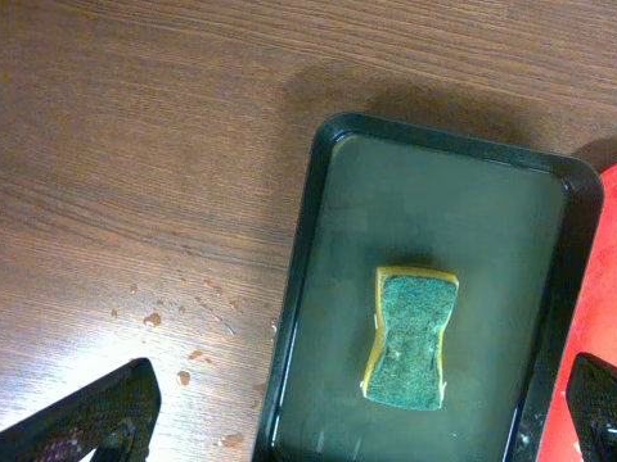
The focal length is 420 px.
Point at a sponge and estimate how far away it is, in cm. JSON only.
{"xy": [404, 384], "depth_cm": 28.8}
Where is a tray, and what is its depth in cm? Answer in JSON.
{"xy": [426, 198], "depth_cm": 30.5}
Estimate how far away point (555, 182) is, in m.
0.30
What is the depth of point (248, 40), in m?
0.31
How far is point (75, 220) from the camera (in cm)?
32.1
